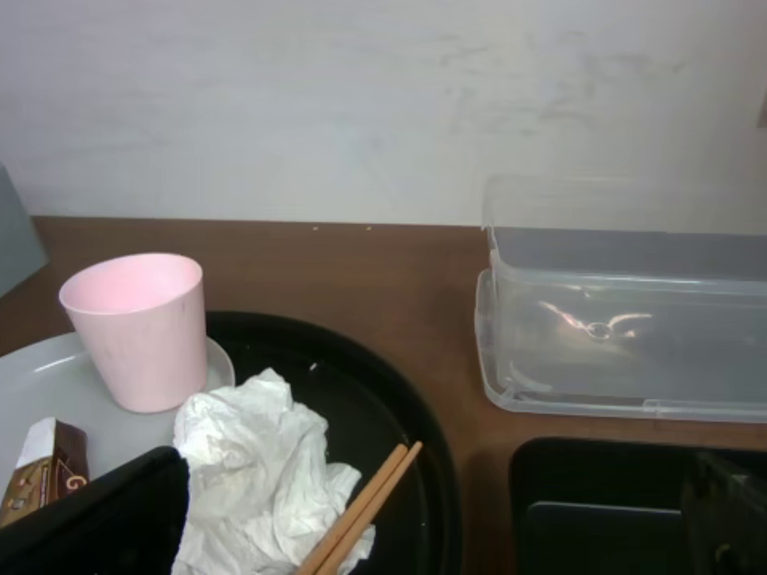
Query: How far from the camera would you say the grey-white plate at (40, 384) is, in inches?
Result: 13.9 inches
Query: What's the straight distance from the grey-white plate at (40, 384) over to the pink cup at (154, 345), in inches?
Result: 4.9 inches
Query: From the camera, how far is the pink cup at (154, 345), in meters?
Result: 0.300 meters
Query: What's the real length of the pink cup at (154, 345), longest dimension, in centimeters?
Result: 10.0 centimeters
